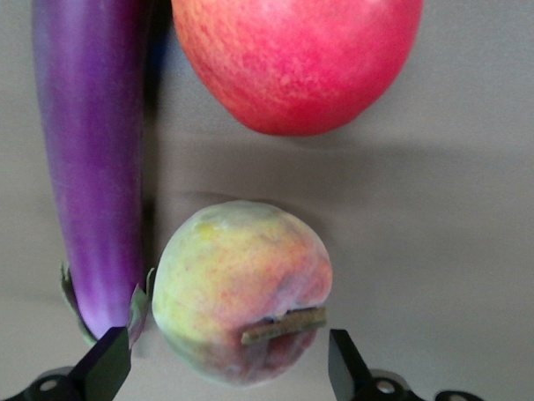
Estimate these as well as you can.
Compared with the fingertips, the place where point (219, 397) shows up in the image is lower.
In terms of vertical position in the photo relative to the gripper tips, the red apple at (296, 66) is further up.
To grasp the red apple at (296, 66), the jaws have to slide right.
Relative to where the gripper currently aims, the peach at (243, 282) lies 1 cm to the right and 4 cm up.
